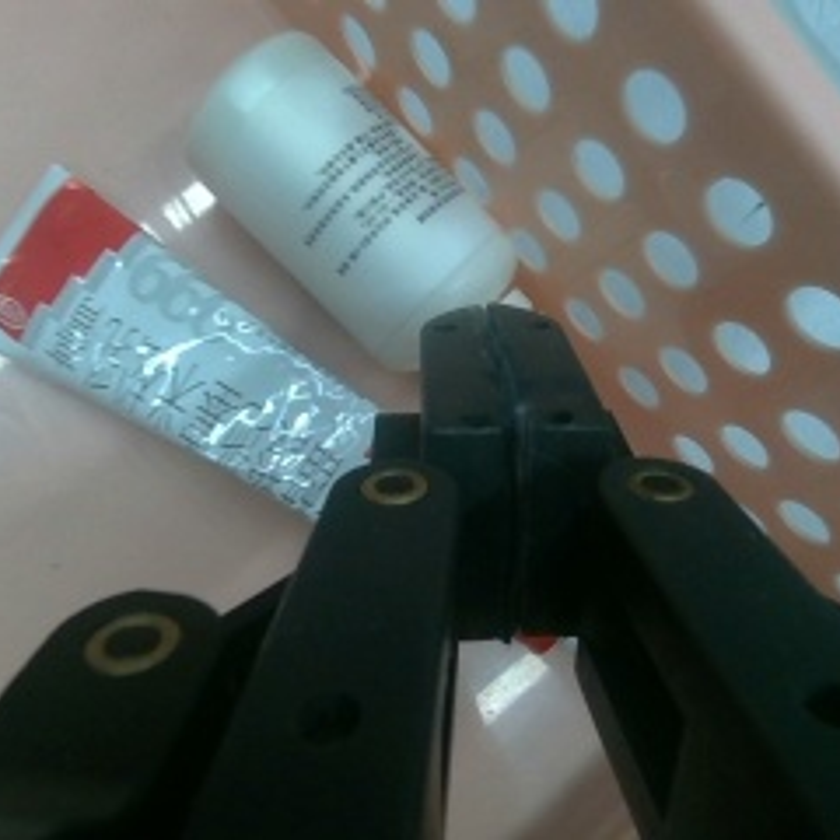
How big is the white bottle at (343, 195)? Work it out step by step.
True size ≈ 4.9 cm
Edges: (226, 75), (450, 306)
Size in the image = √((450 − 226)² + (306 − 75)²) = 322 px
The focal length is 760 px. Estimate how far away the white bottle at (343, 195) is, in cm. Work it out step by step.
Distance = focal length × true size / size in the image = 760 × 4.9 / 322 = 11.6 cm
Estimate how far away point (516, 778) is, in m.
0.141
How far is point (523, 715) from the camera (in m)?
0.143
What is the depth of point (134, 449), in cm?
13.5
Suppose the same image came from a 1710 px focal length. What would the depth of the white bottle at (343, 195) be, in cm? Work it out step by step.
Distance = focal length × true size / size in the image = 1710 × 4.9 / 322 = 26.0 cm
